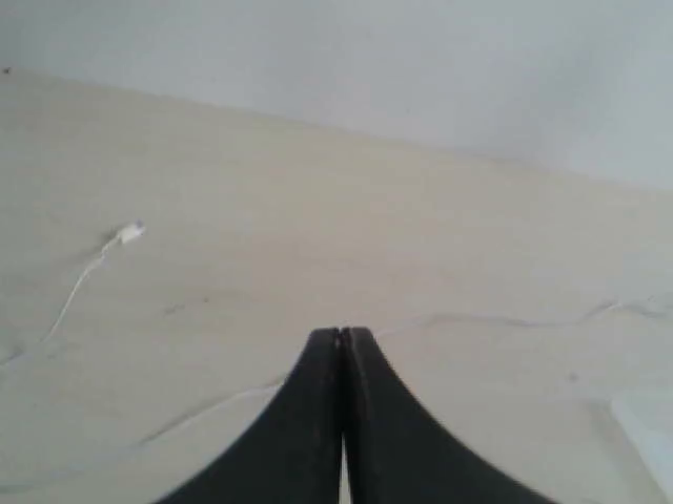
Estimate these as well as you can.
Input: Next, the distance between the spot at pixel <460, 133> and the spot at pixel <35, 170>. Measure in mm. Leave out the unit.
Output: 510
Input: What's the distance from my viewpoint to the spot at pixel <107, 133>? Measure in mm. Leave out the unit.
Output: 549
Input: What's the distance to the spot at pixel <460, 133> from the camera position? Measure in mm. Leave out the unit.
Output: 712
Input: Depth check: which is nearer the camera, the spot at pixel <376, 203> or the spot at pixel <551, 127>?
Output: spot at pixel <376, 203>
Input: Which lies at a shorter distance from the camera: the spot at pixel <134, 147> or the spot at pixel <114, 89>?
Output: spot at pixel <134, 147>
